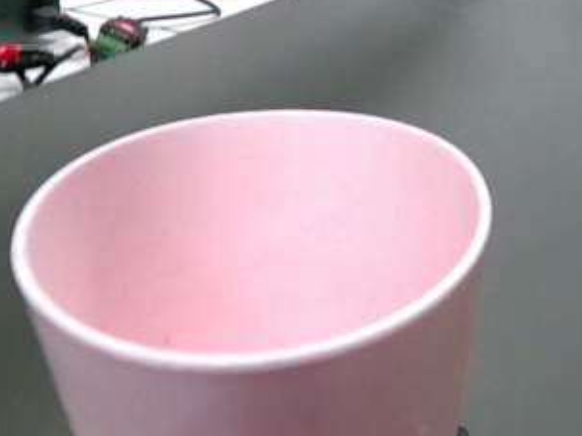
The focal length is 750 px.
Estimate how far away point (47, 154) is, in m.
0.414
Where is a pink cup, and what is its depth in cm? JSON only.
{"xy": [250, 283], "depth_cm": 14.6}
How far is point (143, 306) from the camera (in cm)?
13.7
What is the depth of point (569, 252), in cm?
37.9
